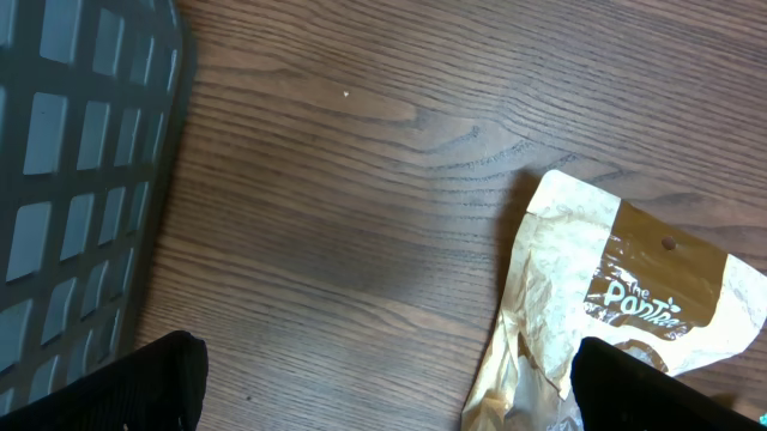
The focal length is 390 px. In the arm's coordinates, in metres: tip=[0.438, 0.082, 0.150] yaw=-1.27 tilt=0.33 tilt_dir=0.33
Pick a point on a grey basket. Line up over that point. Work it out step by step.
Grey basket: at (97, 54)
Going straight down, the gripper lands at: (385, 238)
Error right in the picture ~ -0.103 m
Error up in the picture ~ 0.084 m
Picture right, in the arm's axes = (cos(yaw), sin(yaw)) = (cos(-1.27), sin(-1.27)) = (0.296, -0.955)
Picture up, in the arm's axes = (-sin(yaw), cos(yaw)) = (0.955, 0.296)
Move = error right * picture right + error up * picture up = -0.103 * (0.296, -0.955) + 0.084 * (0.955, 0.296) = (0.050, 0.123) m
Goal = tip + move = (0.438, 0.082) + (0.050, 0.123) = (0.488, 0.205) m
Distance to move = sqrt(0.050**2 + 0.123**2) = 0.133 m
Already lined up (within 0.02 m)? 0.133 >= 0.02, so no
